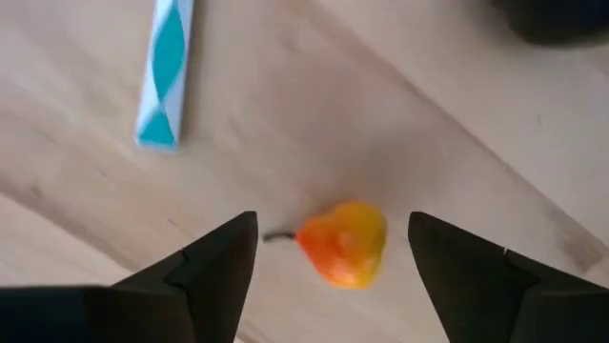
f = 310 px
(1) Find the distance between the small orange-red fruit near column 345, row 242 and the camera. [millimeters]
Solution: 107 mm.
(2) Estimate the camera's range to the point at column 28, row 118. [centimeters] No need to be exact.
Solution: 12 cm.
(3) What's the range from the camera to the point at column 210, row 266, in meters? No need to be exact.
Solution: 0.07 m.
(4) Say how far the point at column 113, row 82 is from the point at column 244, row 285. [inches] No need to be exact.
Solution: 4 in.
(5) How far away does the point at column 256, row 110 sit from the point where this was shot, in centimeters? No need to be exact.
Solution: 12 cm.
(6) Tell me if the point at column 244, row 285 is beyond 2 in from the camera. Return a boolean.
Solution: True
